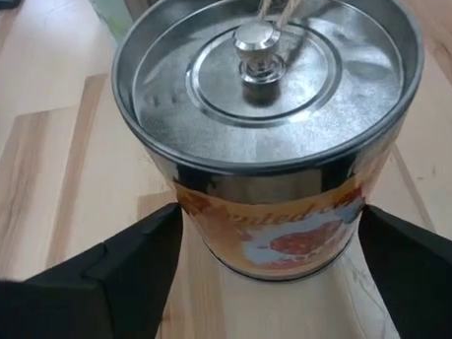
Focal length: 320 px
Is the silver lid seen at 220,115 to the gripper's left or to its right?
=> left
